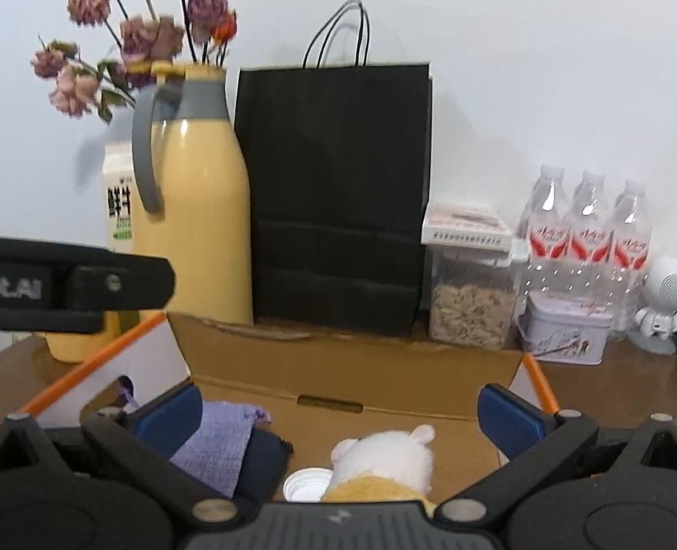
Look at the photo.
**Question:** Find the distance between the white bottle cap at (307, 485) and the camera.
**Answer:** 24.5 centimetres

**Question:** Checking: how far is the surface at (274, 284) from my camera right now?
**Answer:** 54.9 centimetres

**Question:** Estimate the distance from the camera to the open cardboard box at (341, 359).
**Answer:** 35.2 centimetres

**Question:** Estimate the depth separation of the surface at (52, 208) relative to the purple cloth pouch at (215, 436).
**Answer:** 53.6 centimetres

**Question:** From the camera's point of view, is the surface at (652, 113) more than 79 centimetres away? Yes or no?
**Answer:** no

